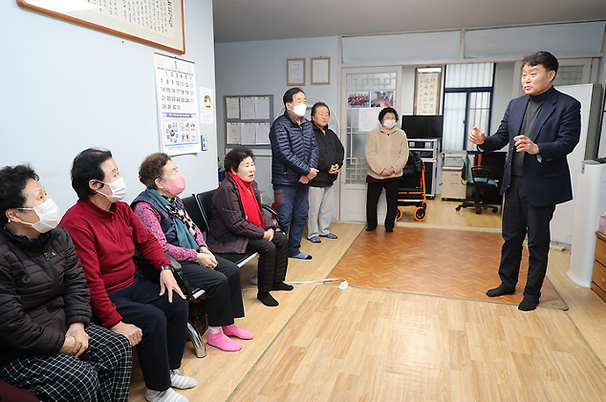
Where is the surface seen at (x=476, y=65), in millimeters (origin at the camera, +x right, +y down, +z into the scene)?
(3634, -2842, 8567)

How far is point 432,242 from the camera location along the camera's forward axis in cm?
500

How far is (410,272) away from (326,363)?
5.86ft

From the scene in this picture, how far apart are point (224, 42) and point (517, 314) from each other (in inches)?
207

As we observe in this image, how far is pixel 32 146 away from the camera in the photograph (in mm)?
2086

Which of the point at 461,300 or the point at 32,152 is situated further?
the point at 461,300

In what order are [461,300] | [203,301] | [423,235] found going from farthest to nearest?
[423,235] → [461,300] → [203,301]

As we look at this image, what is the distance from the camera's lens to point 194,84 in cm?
347

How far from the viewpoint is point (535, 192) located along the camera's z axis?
289 cm

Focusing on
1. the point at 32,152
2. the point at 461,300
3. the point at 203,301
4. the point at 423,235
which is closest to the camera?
the point at 32,152

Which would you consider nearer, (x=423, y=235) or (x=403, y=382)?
(x=403, y=382)

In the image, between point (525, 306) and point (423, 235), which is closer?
point (525, 306)

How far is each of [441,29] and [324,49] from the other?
157 cm

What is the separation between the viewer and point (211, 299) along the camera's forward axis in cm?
245

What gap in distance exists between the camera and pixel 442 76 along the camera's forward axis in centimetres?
885

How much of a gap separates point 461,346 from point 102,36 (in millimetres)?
2916

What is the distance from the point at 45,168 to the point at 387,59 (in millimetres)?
4658

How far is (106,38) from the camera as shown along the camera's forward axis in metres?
2.54

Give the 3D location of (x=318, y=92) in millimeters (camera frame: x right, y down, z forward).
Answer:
(226, -1560, 5877)

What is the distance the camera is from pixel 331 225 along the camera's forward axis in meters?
5.86

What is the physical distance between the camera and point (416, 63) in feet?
18.1

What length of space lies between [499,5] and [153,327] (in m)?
4.55

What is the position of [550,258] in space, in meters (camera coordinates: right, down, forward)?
(2.59, 0.60, 4.28)
